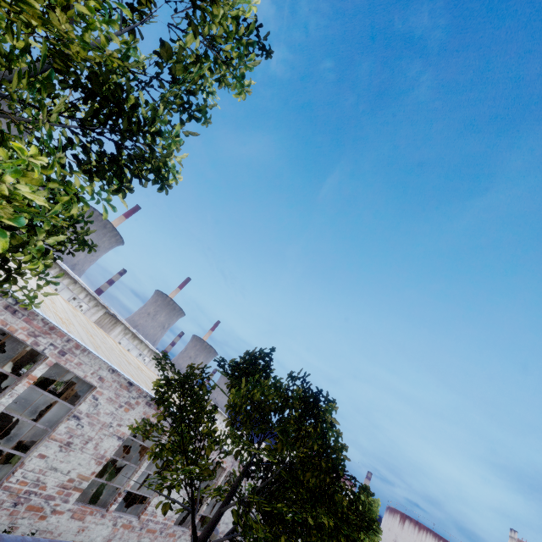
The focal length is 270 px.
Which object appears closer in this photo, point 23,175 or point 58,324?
point 23,175

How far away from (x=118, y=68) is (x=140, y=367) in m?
14.1

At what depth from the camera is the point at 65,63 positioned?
11.6 feet

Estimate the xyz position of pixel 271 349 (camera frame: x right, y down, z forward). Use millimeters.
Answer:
(13, 2419, 8367)

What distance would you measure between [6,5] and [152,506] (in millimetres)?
16132

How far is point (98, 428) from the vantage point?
370 inches

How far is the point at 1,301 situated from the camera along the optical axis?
6852mm

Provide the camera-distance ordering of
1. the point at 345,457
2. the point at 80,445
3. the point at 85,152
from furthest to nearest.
1. the point at 80,445
2. the point at 345,457
3. the point at 85,152

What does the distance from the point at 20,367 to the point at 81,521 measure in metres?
9.25

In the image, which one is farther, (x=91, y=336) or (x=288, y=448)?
(x=91, y=336)

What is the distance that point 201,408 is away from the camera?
292 inches

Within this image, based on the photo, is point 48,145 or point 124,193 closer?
point 48,145

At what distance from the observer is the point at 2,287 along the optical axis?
4641mm

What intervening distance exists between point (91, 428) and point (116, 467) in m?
12.8

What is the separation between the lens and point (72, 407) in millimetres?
8727

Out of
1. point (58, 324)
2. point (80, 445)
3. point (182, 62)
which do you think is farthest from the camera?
point (80, 445)

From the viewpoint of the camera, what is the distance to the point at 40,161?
2410 millimetres

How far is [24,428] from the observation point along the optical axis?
46.6ft

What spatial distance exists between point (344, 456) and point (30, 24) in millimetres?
8997

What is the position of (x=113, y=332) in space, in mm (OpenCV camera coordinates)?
(-18179, 7105, 31359)

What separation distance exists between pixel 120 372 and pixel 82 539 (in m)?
6.27

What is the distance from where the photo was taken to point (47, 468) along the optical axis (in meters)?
8.37

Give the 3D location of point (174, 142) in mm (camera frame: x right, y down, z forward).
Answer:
(-1600, -2136, 4512)
